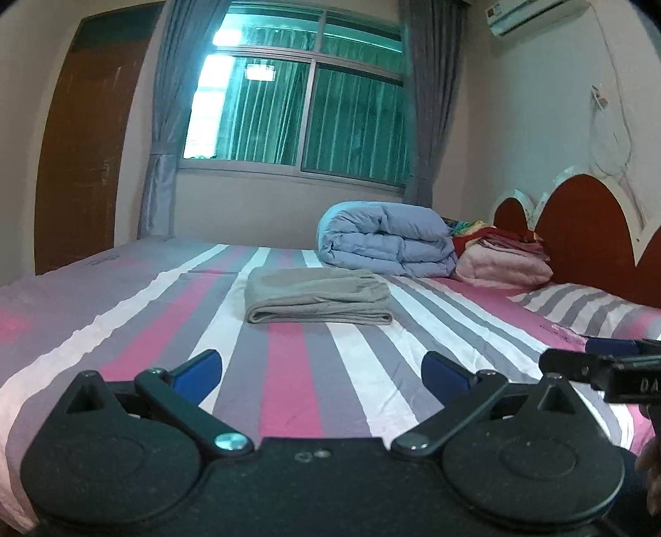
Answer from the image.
From the look of it, point (184, 128) is 159 centimetres from the camera.
For point (260, 407) versus point (445, 254), closer to the camera is point (260, 407).
Between point (435, 70) and point (233, 252), the one that comes first in depth is point (233, 252).
The estimated depth of point (506, 151) from the camera is 154 centimetres.
The distance from the camera to point (96, 113) is 138 centimetres.
